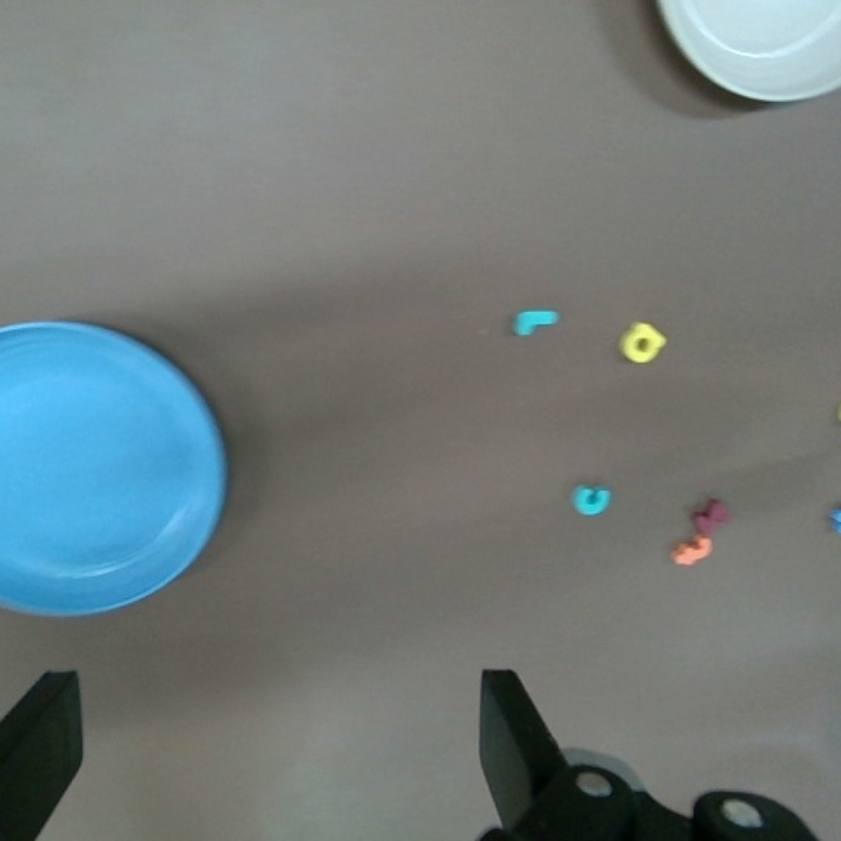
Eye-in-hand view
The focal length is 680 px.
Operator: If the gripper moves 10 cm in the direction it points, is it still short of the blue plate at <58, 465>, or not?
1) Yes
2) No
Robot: 1) Yes
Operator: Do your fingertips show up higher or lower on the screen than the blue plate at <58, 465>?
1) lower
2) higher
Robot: 1) lower
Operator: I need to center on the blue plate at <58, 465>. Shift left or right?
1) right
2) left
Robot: 2) left
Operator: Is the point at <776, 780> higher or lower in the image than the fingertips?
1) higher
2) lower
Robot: 2) lower
